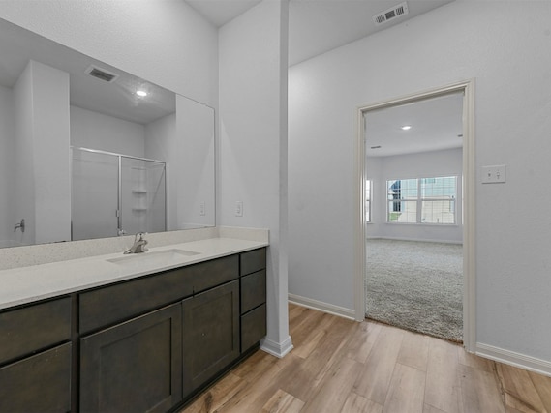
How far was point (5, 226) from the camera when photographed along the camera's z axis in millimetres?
1130

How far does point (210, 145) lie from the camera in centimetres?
217

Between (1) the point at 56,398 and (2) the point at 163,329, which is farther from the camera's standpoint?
(2) the point at 163,329

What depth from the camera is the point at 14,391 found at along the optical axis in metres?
0.75

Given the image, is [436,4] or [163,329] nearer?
[163,329]

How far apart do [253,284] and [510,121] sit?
217cm

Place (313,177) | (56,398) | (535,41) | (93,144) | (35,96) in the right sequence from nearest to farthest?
(56,398) → (35,96) → (93,144) → (535,41) → (313,177)

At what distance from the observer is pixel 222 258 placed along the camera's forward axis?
1.51 meters

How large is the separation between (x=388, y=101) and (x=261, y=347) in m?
2.40

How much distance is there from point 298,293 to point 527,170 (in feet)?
7.15

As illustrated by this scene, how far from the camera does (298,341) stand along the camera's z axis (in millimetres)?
2047

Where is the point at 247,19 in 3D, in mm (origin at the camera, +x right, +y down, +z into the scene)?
(-241, -1554, 2023)

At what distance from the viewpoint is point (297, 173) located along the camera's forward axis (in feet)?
9.24

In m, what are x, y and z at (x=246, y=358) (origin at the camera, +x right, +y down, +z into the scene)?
(-0.22, 1.12, 1.79)

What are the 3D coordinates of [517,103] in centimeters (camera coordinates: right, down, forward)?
(168, -72, 181)

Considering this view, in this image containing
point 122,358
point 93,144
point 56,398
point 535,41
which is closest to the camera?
point 56,398

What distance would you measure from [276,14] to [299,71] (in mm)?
1019

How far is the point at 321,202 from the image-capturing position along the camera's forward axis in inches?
105

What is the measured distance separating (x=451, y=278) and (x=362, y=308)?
227 centimetres

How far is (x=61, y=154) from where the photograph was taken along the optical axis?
1311mm

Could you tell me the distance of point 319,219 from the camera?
2.67 meters

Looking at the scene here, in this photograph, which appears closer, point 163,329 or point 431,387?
point 163,329

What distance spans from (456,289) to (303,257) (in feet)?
7.06
